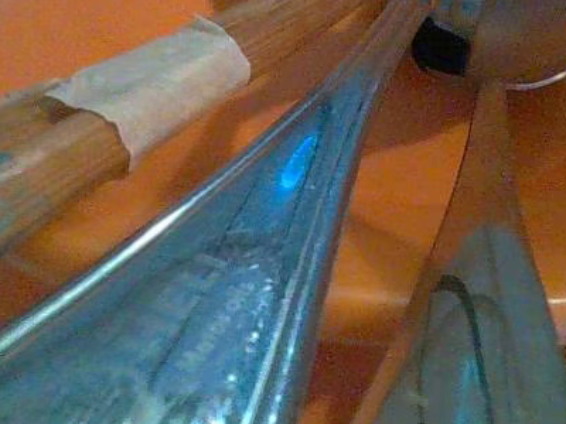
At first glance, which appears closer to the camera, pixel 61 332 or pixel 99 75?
pixel 61 332

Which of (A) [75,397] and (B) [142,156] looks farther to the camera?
(B) [142,156]

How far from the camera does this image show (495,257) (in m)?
0.06

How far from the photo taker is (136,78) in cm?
8.2

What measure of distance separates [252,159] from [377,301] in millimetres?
25

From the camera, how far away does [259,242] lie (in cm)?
6.1

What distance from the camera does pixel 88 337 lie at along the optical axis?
0.182 ft

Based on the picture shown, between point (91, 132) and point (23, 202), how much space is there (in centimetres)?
1.2

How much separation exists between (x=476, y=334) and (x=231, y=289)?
2.4 centimetres

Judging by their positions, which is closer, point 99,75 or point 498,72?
point 99,75

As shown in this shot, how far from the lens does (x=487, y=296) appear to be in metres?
0.06

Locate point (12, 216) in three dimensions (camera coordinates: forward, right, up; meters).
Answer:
(0.068, -0.030, -0.001)

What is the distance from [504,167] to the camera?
3.01 inches

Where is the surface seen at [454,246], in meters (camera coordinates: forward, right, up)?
(0.065, 0.020, -0.004)

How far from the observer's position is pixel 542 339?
5.5 cm

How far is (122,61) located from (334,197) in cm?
3.9

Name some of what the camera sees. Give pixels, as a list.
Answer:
- spoon (522, 38)

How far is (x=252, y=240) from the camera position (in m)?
0.06
